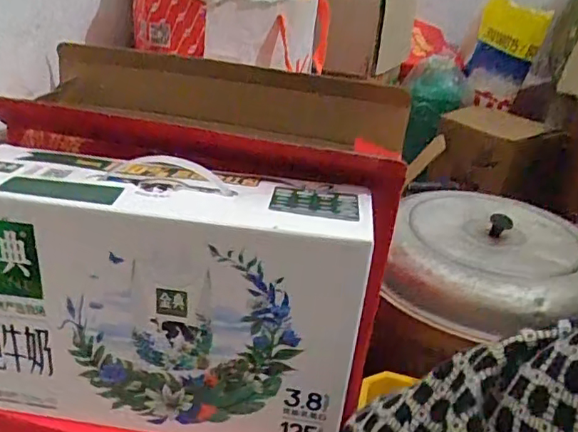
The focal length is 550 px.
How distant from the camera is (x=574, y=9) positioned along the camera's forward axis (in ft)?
4.389

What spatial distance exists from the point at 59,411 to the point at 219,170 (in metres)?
0.252

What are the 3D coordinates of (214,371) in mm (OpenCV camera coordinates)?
(-60, 125, 437)

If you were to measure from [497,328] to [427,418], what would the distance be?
37.7cm

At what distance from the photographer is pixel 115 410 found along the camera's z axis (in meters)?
0.461

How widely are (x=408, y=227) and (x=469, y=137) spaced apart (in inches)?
13.67

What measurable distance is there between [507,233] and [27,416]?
2.011 ft

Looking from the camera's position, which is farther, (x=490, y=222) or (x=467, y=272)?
(x=490, y=222)

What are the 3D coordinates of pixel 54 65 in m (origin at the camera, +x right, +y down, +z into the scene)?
(-0.264, -0.170, 0.614)

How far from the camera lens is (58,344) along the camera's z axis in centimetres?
43.9

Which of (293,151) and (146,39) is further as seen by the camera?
(146,39)

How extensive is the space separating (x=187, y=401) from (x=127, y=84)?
13.20 inches

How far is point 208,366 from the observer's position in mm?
436

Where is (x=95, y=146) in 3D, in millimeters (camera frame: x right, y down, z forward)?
(-188, -68, 528)

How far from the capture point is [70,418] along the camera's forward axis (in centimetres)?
46.6

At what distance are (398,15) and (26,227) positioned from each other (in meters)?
0.856

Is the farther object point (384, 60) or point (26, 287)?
point (384, 60)

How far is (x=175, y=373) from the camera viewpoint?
44.1cm

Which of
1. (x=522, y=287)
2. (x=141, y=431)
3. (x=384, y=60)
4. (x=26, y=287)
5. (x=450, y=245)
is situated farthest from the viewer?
(x=384, y=60)

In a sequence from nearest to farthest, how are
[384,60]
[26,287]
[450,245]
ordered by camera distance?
1. [26,287]
2. [450,245]
3. [384,60]

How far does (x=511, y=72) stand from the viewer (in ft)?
4.149

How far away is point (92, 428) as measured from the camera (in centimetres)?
46.4

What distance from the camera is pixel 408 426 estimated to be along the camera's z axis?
0.297 m
